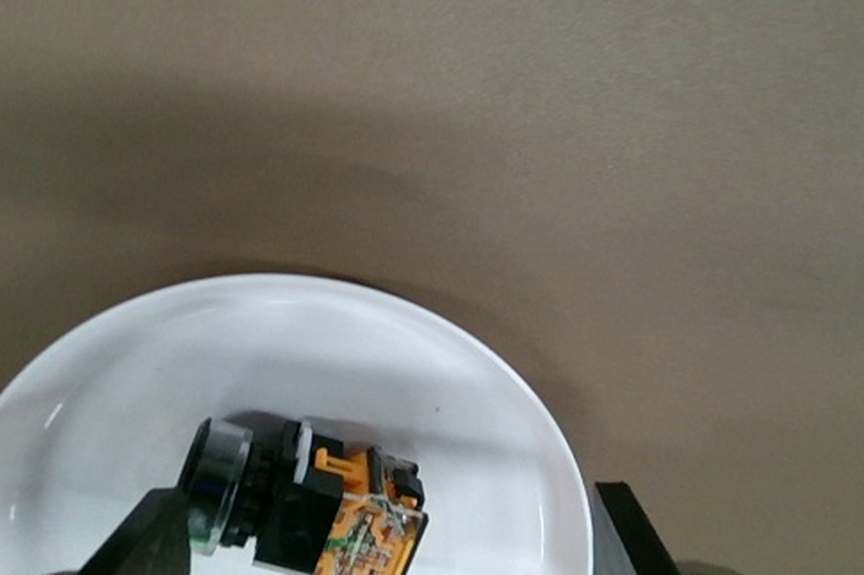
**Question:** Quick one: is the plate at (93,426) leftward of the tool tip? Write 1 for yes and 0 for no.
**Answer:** 1

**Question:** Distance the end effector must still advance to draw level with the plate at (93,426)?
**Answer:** The plate at (93,426): 0.038 m.

